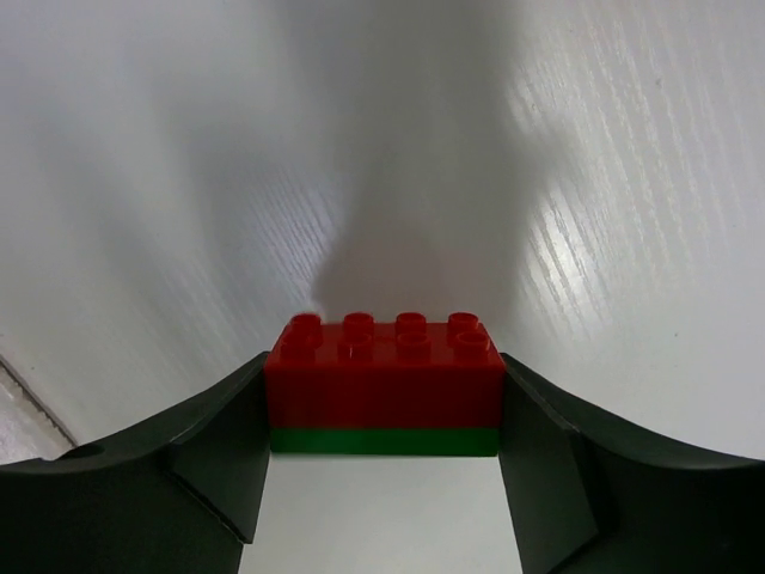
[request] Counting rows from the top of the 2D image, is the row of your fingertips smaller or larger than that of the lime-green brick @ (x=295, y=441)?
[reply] smaller
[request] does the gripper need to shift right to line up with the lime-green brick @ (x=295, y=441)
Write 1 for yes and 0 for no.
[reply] 0
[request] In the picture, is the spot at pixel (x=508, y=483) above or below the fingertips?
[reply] below
